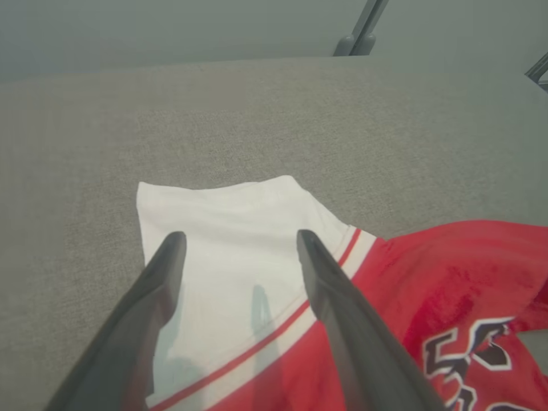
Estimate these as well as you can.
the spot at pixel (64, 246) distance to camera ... 140 mm
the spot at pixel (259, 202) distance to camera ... 182 mm
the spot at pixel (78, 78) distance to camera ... 216 mm
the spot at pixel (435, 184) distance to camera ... 261 mm
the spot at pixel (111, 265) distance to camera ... 142 mm
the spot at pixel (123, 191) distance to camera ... 167 mm
